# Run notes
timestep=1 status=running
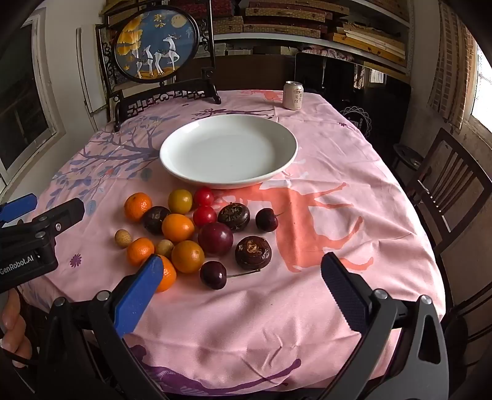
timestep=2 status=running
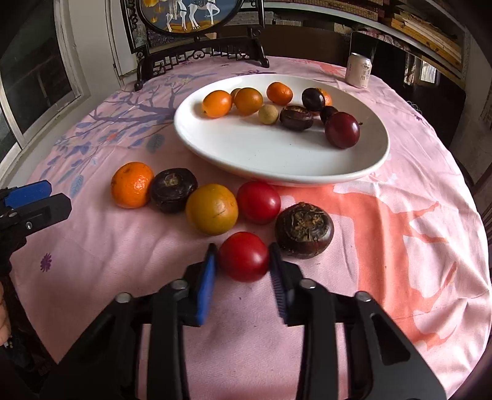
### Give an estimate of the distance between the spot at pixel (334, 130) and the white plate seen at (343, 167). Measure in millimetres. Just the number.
41

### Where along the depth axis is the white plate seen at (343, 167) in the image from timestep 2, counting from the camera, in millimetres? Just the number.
162

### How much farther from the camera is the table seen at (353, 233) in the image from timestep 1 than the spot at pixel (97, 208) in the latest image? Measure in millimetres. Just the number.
66

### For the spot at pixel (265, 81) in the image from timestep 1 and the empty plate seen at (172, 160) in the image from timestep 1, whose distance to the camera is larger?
spot at pixel (265, 81) in the image from timestep 1

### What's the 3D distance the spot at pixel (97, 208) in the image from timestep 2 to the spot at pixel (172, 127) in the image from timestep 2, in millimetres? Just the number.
146

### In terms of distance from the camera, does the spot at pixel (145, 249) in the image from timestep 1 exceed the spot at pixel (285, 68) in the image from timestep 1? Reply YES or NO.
NO

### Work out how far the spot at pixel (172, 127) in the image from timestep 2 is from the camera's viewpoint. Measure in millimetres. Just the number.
235

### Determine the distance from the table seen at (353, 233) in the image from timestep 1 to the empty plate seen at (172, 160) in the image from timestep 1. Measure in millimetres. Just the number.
315

